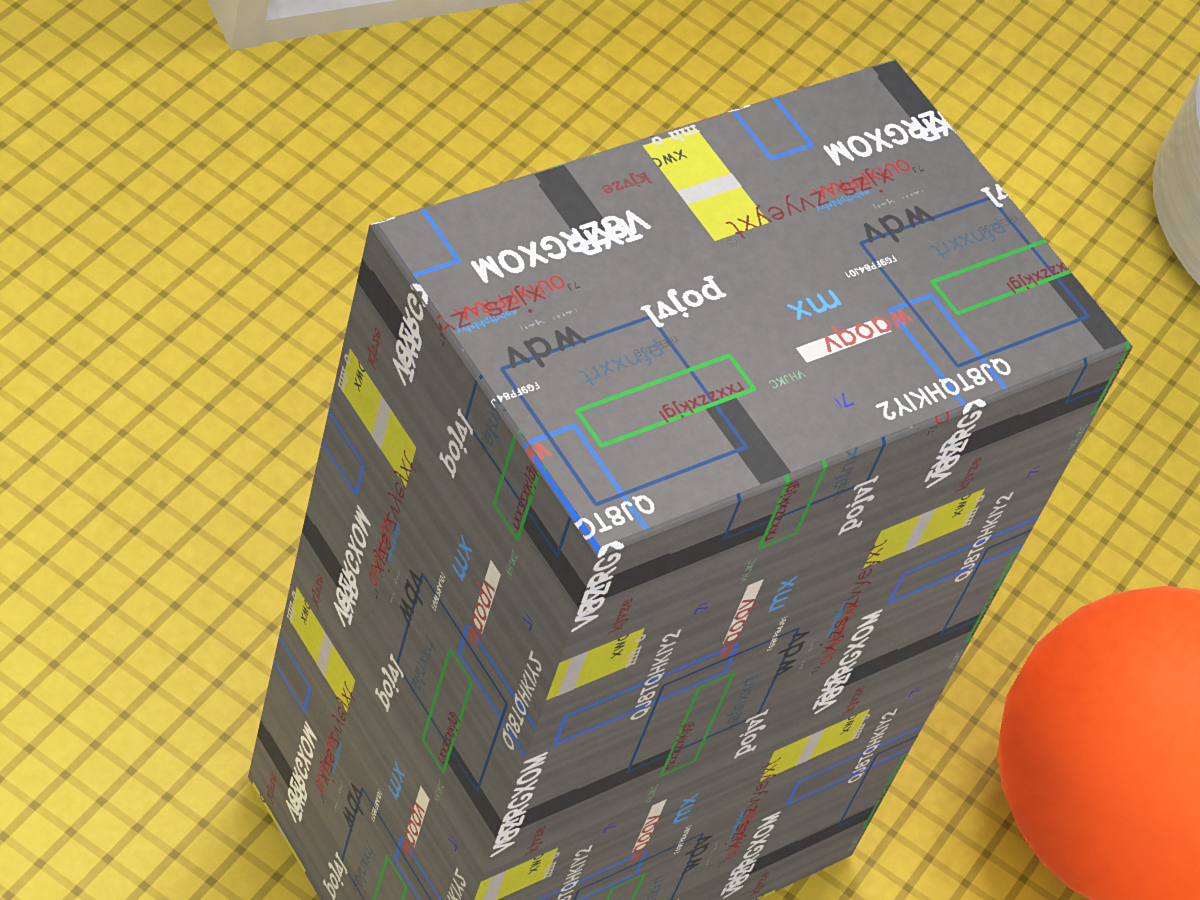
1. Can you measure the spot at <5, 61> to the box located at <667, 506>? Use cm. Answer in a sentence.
The real-world distance between the spot at <5, 61> and the box located at <667, 506> is approximately 28.3 centimeters.
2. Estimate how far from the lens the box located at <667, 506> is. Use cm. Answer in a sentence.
The z-distance from the camera to the box located at <667, 506> is 38.8 centimeters.
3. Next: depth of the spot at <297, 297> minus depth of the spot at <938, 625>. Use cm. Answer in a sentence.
Subtracting the depth of the spot at <938, 625> from that of the spot at <297, 297> gives 12.5 centimeters.
